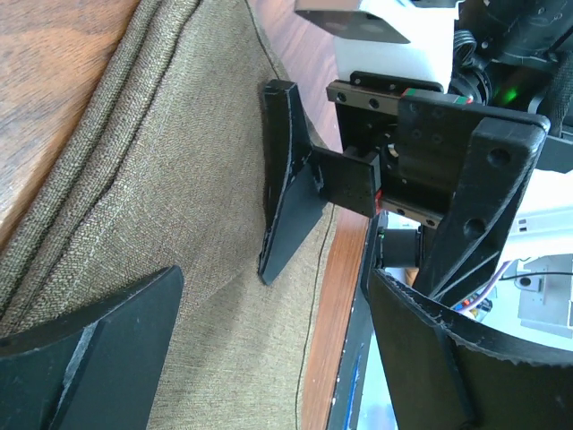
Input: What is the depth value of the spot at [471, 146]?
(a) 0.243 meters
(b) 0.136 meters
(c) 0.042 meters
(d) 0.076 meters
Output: b
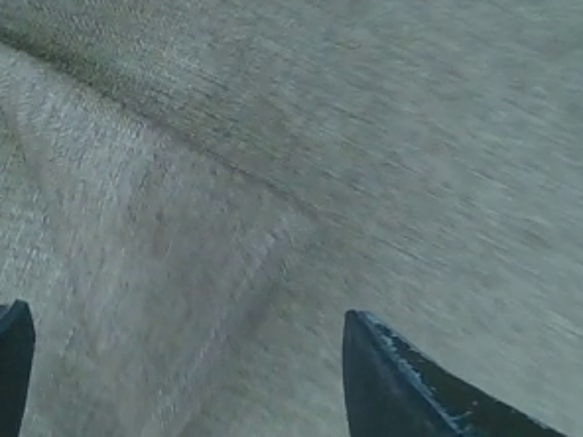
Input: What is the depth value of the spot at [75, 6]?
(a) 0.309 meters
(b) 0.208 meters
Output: b
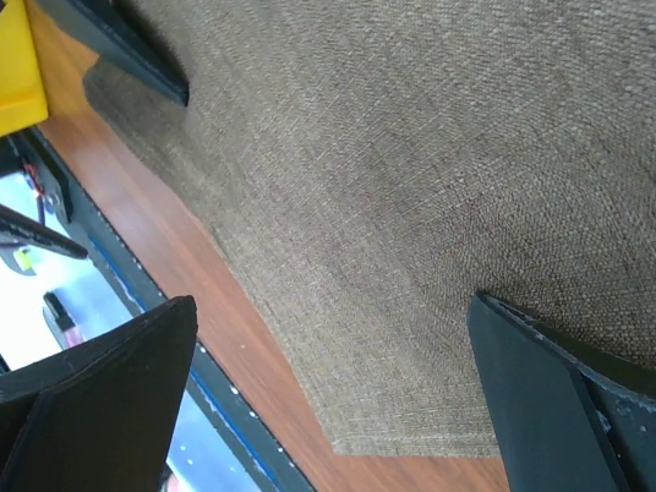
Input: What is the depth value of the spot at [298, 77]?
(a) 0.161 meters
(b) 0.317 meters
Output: a
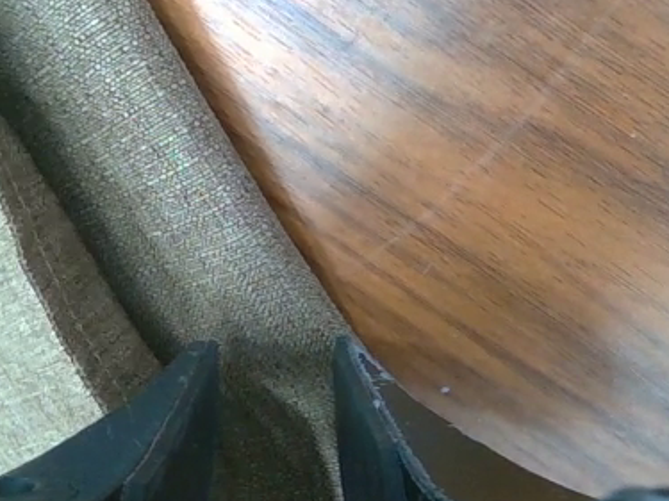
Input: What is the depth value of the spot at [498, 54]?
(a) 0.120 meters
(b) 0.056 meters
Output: a
